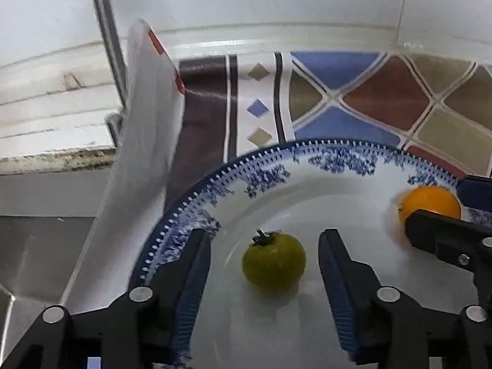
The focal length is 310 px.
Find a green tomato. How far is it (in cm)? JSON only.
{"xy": [274, 262], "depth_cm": 12.6}
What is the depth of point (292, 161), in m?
0.189
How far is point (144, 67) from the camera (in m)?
0.168
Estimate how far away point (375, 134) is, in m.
0.226
